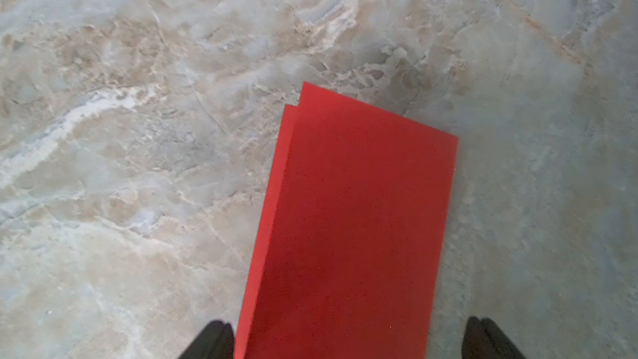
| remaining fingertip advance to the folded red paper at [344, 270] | 16 mm |
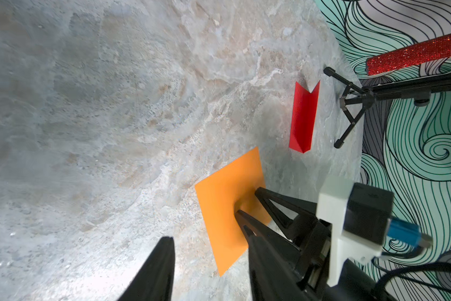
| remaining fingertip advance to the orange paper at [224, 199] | 111 mm |
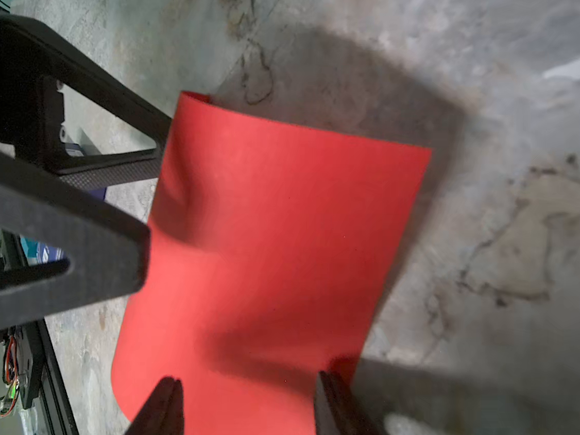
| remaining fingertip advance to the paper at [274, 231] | 15 mm |
